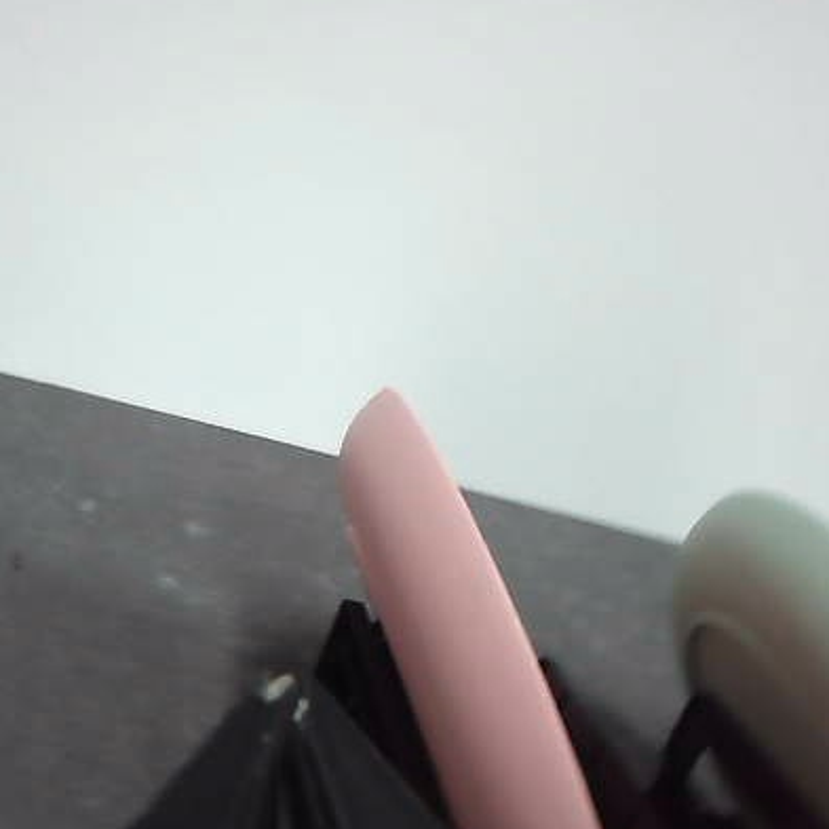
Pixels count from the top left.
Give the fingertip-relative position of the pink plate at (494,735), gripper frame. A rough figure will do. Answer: Right 5 cm, then down 6 cm, then forward 8 cm
